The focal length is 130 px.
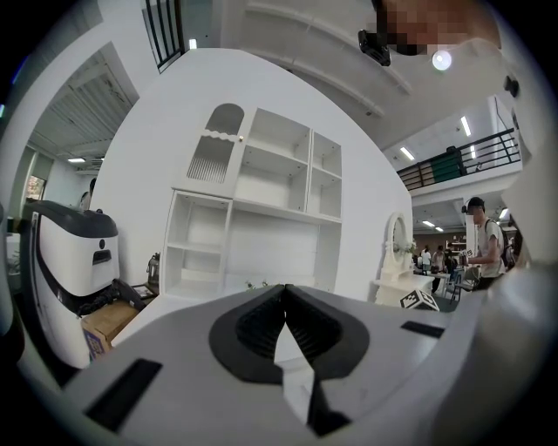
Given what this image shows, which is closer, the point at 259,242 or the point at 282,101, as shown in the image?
the point at 259,242

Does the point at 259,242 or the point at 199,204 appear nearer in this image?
the point at 199,204

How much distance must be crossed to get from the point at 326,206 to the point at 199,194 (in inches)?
34.31

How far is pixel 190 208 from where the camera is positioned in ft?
2.482

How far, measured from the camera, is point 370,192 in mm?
1296

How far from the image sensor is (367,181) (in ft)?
4.262

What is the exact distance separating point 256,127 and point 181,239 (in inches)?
36.99

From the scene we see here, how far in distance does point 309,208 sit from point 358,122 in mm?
4973

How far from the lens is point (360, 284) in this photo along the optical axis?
1158 mm

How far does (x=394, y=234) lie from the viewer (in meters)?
1.452

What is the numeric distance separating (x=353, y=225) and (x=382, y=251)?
615 millimetres

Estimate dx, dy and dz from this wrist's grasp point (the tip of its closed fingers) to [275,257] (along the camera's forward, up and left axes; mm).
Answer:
(841, -212, 44)

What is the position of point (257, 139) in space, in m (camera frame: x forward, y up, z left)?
(0.935, 0.648, 0.183)

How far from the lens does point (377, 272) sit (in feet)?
4.167

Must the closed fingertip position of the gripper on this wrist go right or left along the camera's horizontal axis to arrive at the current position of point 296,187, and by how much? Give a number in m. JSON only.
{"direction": "right", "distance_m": 0.102}

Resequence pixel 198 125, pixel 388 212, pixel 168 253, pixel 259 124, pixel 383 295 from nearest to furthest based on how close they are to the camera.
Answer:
pixel 168 253, pixel 198 125, pixel 259 124, pixel 383 295, pixel 388 212

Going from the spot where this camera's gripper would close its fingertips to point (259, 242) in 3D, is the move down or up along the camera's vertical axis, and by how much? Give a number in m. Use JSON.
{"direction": "down", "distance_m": 0.097}

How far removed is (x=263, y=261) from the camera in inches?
36.18

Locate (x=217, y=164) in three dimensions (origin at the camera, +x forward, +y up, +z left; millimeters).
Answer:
(589, 287, 315)

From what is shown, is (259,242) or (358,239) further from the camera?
(358,239)

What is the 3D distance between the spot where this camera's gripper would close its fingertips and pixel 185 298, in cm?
67.4

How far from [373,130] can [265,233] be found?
18.219 ft

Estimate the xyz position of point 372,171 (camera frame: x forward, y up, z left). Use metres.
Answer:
(1.368, 0.621, -1.127)

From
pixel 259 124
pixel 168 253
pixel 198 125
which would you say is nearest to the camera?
pixel 168 253

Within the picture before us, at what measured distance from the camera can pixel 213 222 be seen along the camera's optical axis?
83.0cm

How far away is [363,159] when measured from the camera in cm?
133.0

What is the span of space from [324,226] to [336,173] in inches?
16.84
